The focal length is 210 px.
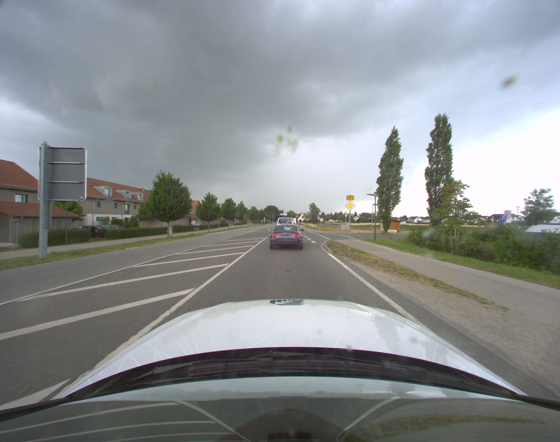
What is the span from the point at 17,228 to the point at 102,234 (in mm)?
7872

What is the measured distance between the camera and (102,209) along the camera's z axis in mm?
39429

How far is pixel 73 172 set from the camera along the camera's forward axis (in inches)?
443

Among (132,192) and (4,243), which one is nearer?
(4,243)

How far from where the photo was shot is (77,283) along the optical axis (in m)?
5.40

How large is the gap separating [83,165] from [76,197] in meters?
1.75

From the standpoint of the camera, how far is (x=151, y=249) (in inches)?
466

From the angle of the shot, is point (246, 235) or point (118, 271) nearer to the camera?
point (118, 271)

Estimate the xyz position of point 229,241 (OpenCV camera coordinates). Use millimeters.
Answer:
(-4217, 1665, 16333)

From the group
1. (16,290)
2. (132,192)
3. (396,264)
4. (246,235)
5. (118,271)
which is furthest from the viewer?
(132,192)

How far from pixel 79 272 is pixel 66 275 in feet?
1.19

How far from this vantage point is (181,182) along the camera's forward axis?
24263mm

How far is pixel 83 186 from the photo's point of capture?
11.3 meters

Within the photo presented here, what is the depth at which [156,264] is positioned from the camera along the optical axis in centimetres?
770

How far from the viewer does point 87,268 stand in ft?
23.4

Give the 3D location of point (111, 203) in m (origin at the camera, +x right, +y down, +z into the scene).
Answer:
(-34.20, -3.26, 41.49)

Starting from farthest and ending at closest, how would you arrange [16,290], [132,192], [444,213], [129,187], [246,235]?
1. [129,187]
2. [132,192]
3. [246,235]
4. [444,213]
5. [16,290]

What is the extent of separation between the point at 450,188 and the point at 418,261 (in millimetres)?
9772

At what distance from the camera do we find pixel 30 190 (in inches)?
1096

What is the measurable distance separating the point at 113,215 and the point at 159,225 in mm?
13972

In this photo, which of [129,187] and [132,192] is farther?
[129,187]

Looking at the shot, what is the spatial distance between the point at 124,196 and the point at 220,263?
50.8 metres

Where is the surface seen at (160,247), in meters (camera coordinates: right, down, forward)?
(-7.76, 1.70, 13.17)
